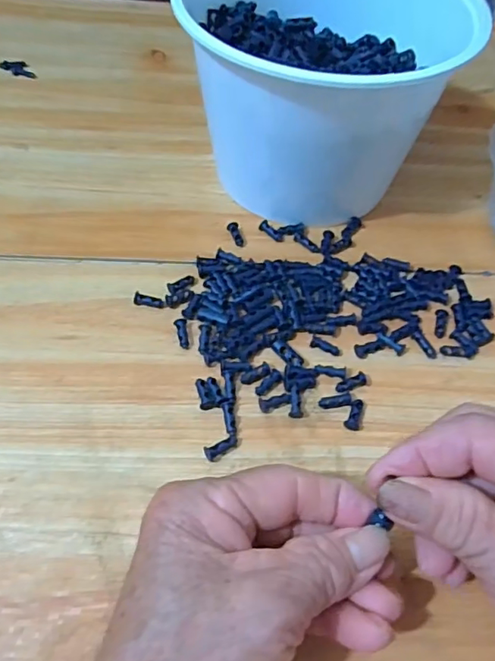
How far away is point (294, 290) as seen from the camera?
30.9 centimetres

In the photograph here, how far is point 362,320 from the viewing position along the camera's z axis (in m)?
0.30

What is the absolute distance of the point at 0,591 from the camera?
0.23 metres

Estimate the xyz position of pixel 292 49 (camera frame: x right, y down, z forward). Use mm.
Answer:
(28, -173, 327)

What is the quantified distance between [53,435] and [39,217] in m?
0.15

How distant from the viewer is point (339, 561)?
0.18 metres

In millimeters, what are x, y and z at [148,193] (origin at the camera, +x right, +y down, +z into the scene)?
(-64, -89, 347)

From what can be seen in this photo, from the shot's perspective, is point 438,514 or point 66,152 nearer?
point 438,514

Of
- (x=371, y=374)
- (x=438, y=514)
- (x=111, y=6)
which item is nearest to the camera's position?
(x=438, y=514)

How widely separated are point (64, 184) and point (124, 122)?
0.08 m

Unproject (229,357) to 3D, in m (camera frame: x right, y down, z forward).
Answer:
(-0.010, 0.014, 0.284)

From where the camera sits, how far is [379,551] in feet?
0.64

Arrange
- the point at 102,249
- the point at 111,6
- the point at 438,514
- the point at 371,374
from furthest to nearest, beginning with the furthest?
1. the point at 111,6
2. the point at 102,249
3. the point at 371,374
4. the point at 438,514

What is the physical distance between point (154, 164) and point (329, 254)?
13.7 cm

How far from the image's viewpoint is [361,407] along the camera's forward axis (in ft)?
0.90

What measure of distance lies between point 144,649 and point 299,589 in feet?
0.16

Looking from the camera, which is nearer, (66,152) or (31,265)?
(31,265)

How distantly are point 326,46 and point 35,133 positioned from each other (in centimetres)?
20.9

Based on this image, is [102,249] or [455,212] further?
[455,212]

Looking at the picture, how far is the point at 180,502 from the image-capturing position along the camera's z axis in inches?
7.27

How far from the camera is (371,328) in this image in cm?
30.1

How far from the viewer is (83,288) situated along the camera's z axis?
306 millimetres

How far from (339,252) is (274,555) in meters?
0.20
